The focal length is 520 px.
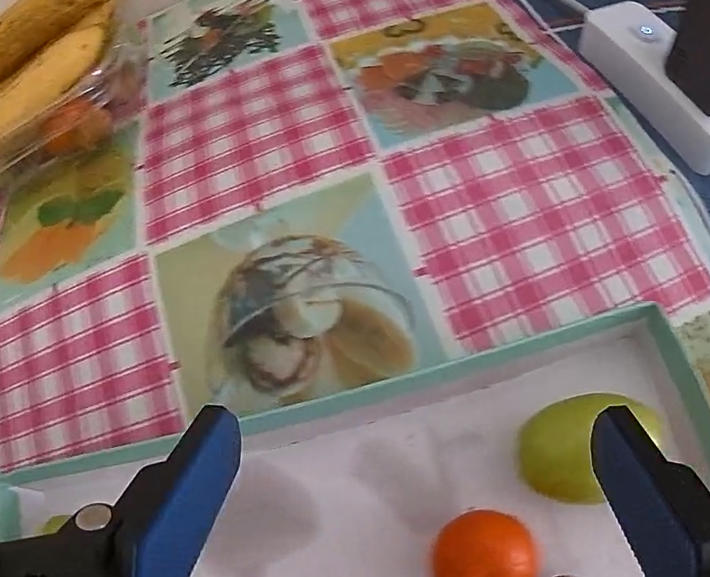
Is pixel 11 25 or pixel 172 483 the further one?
pixel 11 25

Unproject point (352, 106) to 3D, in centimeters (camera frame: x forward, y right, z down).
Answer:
(26.5, -0.3, -9.7)

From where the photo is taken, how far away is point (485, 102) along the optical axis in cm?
24.9

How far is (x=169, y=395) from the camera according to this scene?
0.713 ft

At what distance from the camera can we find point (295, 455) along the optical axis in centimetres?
19.6

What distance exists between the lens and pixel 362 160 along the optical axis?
0.245 metres

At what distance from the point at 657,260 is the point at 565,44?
15.9 centimetres

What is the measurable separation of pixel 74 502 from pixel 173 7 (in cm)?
36.6

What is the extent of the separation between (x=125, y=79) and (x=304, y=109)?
4.68 inches

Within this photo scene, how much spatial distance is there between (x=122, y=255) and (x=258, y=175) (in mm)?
83

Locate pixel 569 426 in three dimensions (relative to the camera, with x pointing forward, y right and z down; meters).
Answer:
(0.151, 0.068, 0.045)

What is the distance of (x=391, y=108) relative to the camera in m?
0.258

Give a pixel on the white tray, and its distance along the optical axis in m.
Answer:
(457, 364), 0.173 m

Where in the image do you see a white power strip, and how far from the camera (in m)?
[656,79], 0.220 m

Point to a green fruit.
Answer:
[570, 446]

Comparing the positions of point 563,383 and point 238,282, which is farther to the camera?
point 238,282

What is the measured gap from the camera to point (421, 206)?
0.757ft

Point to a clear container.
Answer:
(72,117)

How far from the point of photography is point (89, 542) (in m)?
0.067

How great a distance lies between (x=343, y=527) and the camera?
0.180 metres

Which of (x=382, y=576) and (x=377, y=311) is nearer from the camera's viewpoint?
(x=382, y=576)
